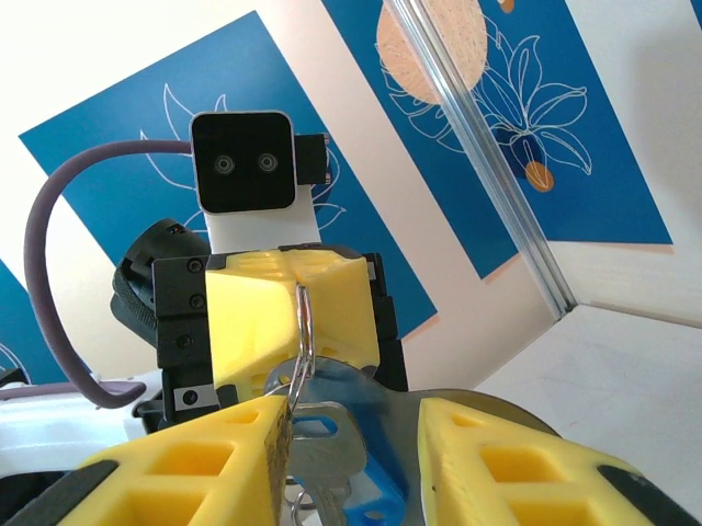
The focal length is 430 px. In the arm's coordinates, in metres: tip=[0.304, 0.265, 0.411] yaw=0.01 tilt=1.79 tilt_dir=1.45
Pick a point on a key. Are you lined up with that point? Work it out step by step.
Key: at (325, 457)
Spot straight below the gripper: (378, 453)
Error right in the picture ≈ -0.011 m
Error up in the picture ≈ 0.001 m
Picture right, in the arm's axes = (cos(yaw), sin(yaw)) = (cos(0.01), sin(0.01)) = (1.000, 0.010)
Picture up, in the arm's axes = (-sin(yaw), cos(yaw)) = (-0.010, 1.000)
Move = error right × picture right + error up × picture up = -0.011 × (1.000, 0.010) + 0.001 × (-0.010, 1.000) = (-0.011, 0.001) m
New position = tip + move = (0.304, 0.265) + (-0.011, 0.001) = (0.293, 0.266) m
Distance to move = √((-0.011)² + 0.001²) = 0.011 m
Lined up (within 0.02 m)? 0.011 < 0.02, so yes
